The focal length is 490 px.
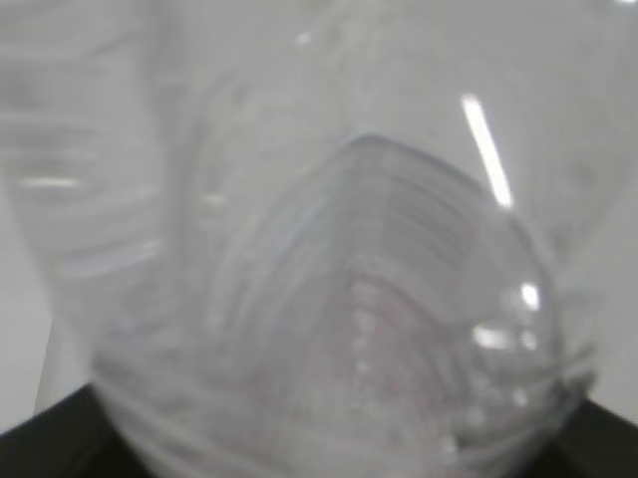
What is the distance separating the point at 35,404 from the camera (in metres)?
0.468

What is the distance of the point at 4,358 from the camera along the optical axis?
0.426 metres

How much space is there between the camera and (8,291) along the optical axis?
1.373ft

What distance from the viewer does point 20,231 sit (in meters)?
0.416

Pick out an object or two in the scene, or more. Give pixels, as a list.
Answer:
- clear bottle wall (329, 259)

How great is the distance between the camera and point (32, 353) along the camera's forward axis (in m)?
0.458

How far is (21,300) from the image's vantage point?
435mm

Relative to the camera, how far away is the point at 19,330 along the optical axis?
438 mm

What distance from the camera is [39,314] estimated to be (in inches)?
18.04
